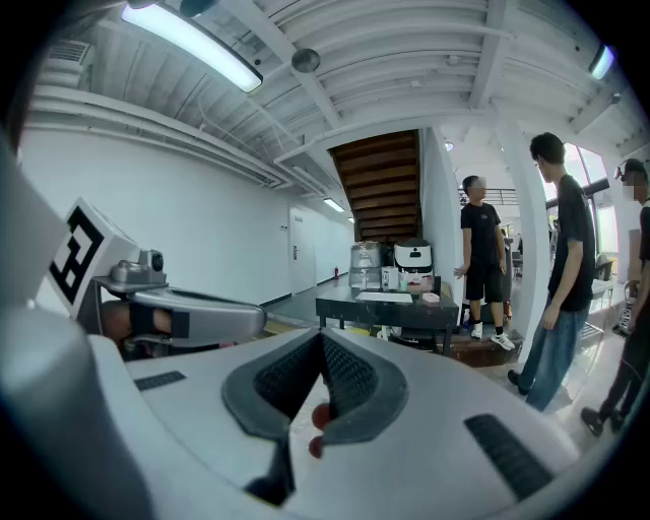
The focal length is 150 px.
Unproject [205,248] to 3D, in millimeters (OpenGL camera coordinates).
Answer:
(-1605, 80, -1797)

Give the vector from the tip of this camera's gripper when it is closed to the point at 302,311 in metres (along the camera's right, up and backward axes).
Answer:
(-0.350, -0.938, -2.433)

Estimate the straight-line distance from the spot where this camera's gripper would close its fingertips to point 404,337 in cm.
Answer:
162.3

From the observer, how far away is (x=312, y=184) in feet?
10.00

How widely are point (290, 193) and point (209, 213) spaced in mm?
1994

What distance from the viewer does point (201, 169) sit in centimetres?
166.3

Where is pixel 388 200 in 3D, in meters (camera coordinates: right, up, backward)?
(1.215, 0.993, -2.612)

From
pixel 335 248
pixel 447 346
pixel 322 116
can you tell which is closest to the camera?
pixel 447 346

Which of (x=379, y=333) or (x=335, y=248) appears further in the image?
(x=335, y=248)

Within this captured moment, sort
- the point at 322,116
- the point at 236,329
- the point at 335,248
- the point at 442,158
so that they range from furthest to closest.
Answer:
the point at 335,248 > the point at 322,116 > the point at 442,158 > the point at 236,329

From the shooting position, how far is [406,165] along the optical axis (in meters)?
2.01

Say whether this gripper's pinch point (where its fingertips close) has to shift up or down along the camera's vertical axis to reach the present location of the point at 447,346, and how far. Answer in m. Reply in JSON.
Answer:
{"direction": "down", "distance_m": 0.562}

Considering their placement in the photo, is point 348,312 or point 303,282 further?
point 303,282

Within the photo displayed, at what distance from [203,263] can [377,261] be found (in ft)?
8.47

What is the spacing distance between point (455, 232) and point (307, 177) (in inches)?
97.08

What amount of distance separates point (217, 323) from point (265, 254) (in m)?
2.84

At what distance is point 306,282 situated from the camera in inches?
153.07

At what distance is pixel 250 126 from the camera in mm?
1548

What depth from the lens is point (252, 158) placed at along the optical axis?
6.452 feet

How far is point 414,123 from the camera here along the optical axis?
4.150ft

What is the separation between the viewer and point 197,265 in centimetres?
168.7

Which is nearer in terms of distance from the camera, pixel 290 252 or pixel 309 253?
pixel 290 252

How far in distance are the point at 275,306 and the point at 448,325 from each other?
8.744 ft

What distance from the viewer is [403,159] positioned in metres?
1.89

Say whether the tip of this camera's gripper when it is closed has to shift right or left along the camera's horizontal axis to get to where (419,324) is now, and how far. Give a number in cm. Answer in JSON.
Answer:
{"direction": "right", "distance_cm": 63.7}

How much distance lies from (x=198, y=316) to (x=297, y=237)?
3582 mm

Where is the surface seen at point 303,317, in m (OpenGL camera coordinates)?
(-0.305, -0.986, -2.265)
